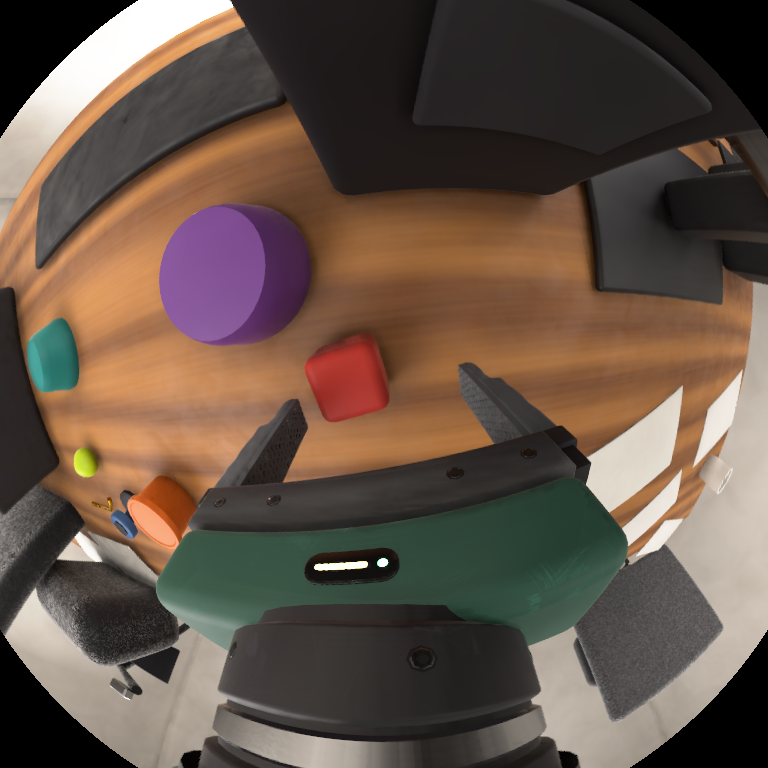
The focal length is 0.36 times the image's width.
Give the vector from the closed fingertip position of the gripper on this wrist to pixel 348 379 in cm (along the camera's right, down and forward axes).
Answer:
(-1.9, -1.2, -1.7)

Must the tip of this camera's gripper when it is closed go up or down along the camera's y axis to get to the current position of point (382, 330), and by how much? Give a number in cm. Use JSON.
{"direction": "up", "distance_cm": 5.0}

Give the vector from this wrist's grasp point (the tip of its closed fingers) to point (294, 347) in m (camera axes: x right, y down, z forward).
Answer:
(-0.068, -0.038, 0.024)

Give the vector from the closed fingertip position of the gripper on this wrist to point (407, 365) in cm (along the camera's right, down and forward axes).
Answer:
(2.1, -2.4, 3.0)

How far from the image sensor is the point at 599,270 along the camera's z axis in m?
0.176

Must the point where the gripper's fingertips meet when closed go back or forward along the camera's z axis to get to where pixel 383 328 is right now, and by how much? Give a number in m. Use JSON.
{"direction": "forward", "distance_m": 0.020}

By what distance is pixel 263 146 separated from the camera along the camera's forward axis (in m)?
0.150

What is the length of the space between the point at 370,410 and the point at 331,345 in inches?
2.12

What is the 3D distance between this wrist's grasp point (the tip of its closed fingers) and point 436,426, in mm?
74

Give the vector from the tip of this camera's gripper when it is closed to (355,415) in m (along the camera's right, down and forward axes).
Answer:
(-0.016, 0.011, -0.007)

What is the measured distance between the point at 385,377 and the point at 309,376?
0.173ft

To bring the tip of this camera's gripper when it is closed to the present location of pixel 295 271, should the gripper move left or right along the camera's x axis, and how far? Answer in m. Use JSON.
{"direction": "left", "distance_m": 0.056}

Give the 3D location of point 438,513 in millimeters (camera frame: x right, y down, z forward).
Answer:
(12, 29, 57)

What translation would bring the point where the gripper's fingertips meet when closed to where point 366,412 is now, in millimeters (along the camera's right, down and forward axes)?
(-9, 9, -7)

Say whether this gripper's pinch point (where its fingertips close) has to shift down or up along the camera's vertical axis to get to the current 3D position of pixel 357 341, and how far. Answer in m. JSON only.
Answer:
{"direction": "up", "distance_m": 0.036}

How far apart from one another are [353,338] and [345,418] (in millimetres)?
55

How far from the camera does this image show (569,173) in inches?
4.17

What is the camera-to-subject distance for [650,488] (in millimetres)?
290

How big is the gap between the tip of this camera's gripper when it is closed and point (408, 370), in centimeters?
4.3

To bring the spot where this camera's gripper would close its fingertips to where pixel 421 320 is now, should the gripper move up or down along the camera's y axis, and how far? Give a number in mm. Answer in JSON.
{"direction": "up", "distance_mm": 57}
